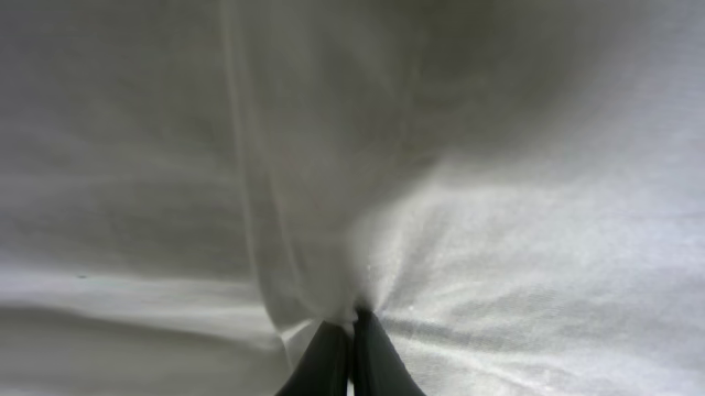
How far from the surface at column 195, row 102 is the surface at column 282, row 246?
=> approximately 0.038 metres
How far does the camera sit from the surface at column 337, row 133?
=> approximately 0.069 metres
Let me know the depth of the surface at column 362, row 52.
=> approximately 0.061 metres
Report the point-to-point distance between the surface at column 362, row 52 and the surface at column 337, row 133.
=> approximately 0.016 metres
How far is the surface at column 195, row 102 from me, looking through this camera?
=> approximately 0.065 metres
